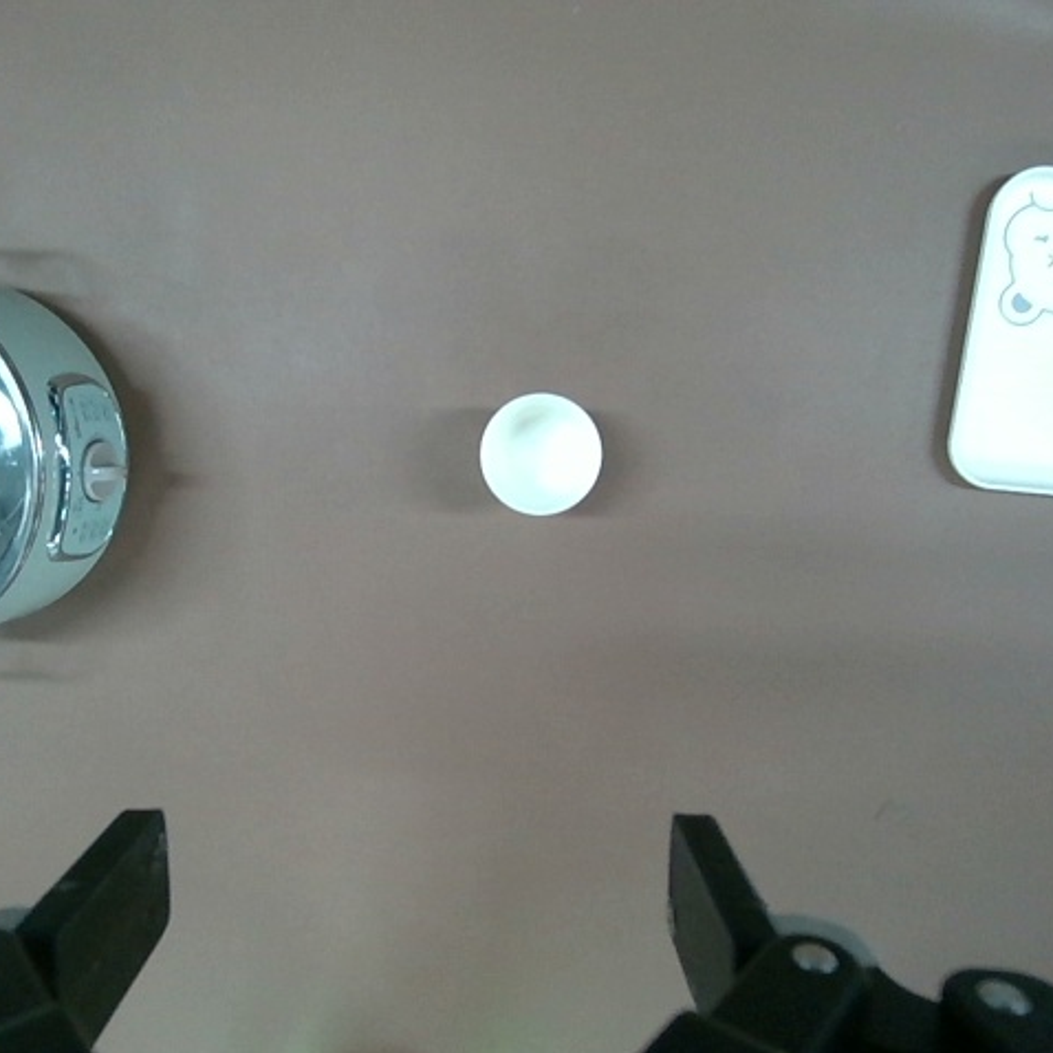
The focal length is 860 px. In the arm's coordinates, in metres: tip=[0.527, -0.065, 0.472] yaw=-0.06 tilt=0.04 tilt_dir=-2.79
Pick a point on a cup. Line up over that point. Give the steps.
Cup: at (540, 446)
Where the gripper would land: (484, 553)
Offset right in the picture: about 0.041 m
Offset up in the picture: about 0.080 m
Picture right, in the arm's axes = (cos(yaw), sin(yaw)) = (cos(-0.06), sin(-0.06)) = (0.998, -0.060)
Picture up, in the arm's axes = (-sin(yaw), cos(yaw)) = (0.060, 0.998)
Move = offset right * picture right + offset up * picture up = 0.041 * (0.998, -0.060) + 0.080 * (0.060, 0.998) = (0.046, 0.077) m
Target = tip + move = (0.527, -0.065) + (0.046, 0.077) = (0.573, 0.012) m
Distance to move = sqrt(0.046^2 + 0.077^2) = 0.090 m
Already lined up (within 0.02 m)? 0.090 >= 0.02, so no
